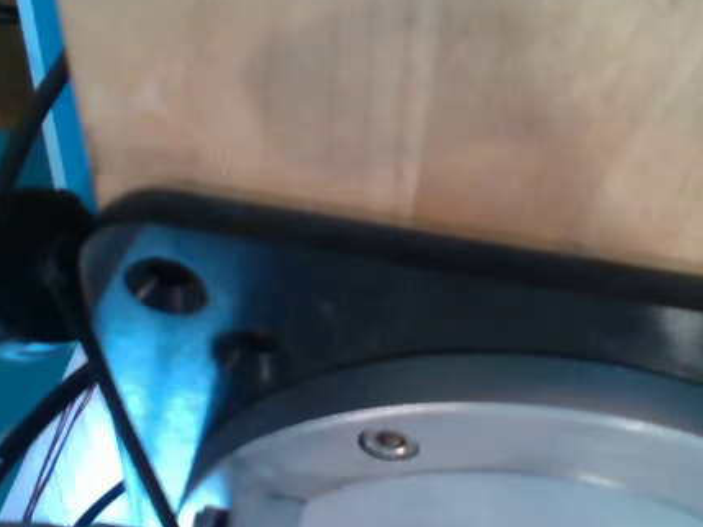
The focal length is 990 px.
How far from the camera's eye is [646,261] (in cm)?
13.2

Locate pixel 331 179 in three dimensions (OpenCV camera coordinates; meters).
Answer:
(-0.003, -0.011, 0.130)

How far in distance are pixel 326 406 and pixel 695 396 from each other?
48mm

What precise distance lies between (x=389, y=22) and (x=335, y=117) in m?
0.015

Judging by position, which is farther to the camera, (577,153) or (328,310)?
(328,310)

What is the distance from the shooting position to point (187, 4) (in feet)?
0.378

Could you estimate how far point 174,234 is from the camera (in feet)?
0.445

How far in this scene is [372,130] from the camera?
0.404 feet

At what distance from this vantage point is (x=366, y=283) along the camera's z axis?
0.136 meters

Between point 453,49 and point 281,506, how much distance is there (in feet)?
0.243

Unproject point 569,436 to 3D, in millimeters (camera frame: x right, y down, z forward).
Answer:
(29, 23, 131)

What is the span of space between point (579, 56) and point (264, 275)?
5.2 cm

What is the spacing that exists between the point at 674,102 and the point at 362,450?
0.063 metres

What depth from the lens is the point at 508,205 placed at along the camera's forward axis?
0.421 feet

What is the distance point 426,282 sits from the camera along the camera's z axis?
13.3cm

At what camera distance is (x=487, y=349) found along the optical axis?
13.1 cm

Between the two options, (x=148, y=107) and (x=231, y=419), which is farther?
(x=231, y=419)

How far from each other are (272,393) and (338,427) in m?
0.011

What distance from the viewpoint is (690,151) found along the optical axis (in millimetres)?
118

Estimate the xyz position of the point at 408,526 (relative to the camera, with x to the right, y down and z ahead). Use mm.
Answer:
(8, 35, 132)
